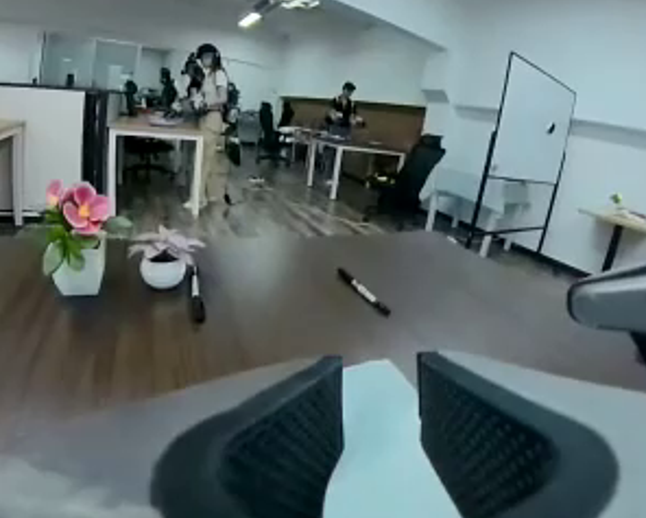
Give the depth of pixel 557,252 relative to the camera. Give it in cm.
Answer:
264 centimetres
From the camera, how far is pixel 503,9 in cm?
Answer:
249 centimetres
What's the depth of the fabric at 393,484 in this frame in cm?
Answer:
24 centimetres
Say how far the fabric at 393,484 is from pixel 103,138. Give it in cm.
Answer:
276 centimetres
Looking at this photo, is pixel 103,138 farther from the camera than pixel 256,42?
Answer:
no
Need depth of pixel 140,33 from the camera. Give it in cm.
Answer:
402 centimetres
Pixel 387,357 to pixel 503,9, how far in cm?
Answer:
384 centimetres
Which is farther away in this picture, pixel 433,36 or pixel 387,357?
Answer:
pixel 433,36
